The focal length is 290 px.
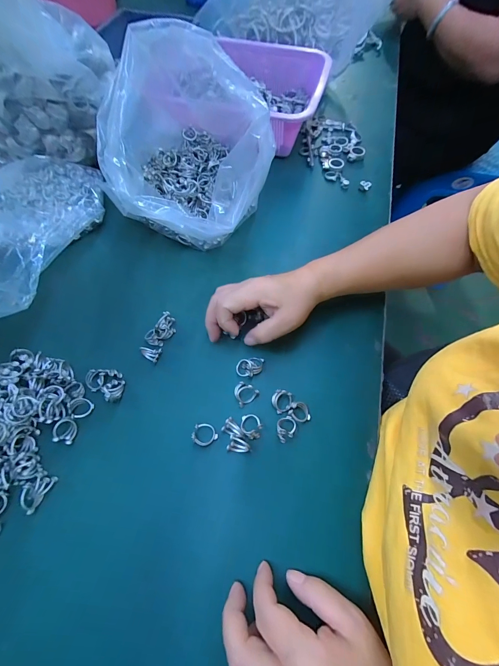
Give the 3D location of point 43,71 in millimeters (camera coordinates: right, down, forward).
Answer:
(-243, -308, 343)

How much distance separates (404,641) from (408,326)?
1.06m

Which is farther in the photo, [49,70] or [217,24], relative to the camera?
[217,24]

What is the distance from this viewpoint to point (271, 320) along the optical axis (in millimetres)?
306

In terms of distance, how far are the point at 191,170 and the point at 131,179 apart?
0.13 meters

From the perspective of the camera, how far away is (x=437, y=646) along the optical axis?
5.26 inches

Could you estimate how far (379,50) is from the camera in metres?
0.63

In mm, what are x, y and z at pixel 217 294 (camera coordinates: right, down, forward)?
(-35, -43, 326)

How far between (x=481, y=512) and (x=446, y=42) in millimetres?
837

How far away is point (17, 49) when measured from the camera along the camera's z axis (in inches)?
12.44

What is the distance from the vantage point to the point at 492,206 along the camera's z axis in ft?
0.82

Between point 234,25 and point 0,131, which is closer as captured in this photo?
point 0,131

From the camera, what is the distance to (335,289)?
320 millimetres

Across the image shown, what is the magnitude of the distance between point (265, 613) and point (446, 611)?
12.6 cm

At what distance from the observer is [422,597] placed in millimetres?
149

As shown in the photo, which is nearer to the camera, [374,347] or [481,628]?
[481,628]

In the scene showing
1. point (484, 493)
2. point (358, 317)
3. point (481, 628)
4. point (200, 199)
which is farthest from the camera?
point (200, 199)

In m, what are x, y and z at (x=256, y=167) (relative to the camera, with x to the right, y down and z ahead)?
(0.009, -0.204, 0.360)

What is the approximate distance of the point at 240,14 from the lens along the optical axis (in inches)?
21.95

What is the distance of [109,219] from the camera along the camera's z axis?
43.1 cm

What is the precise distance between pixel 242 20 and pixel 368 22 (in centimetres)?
35.0

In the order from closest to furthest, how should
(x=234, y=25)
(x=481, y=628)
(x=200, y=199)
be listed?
(x=481, y=628)
(x=200, y=199)
(x=234, y=25)

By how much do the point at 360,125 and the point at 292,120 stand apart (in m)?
0.20
